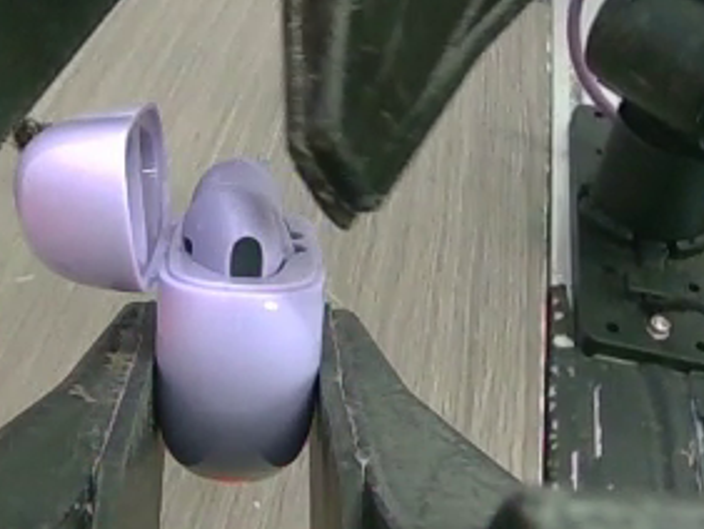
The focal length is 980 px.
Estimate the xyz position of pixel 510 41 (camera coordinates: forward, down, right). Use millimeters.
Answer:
(667, -151, 105)

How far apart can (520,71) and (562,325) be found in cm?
22.9

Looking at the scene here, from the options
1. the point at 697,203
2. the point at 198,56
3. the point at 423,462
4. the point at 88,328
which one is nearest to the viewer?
the point at 423,462

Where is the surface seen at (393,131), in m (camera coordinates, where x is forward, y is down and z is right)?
(0.099, -0.013, 0.004)

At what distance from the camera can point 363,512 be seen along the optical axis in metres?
0.079

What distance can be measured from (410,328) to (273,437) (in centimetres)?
34.3

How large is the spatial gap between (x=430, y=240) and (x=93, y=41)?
0.846 feet

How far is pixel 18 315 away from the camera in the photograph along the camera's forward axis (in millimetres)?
423

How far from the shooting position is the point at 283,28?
97mm

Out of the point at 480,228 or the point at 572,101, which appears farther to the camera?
the point at 572,101

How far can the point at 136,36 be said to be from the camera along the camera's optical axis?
611 millimetres

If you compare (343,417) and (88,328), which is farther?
(88,328)

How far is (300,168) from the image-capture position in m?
0.098

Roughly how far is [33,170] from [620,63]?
1.234 ft

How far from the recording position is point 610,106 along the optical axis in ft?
1.933

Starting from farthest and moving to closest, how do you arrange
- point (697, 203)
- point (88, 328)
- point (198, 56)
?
point (198, 56) → point (697, 203) → point (88, 328)

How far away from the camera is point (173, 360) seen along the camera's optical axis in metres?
0.111

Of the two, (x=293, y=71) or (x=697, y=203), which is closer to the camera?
(x=293, y=71)

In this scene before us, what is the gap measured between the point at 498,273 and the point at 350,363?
37.9 cm

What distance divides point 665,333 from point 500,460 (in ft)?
0.359

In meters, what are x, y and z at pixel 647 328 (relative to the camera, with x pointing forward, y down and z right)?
(0.465, 0.028, 0.133)

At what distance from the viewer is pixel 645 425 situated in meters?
0.433

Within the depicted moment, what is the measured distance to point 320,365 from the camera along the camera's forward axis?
4.68 inches
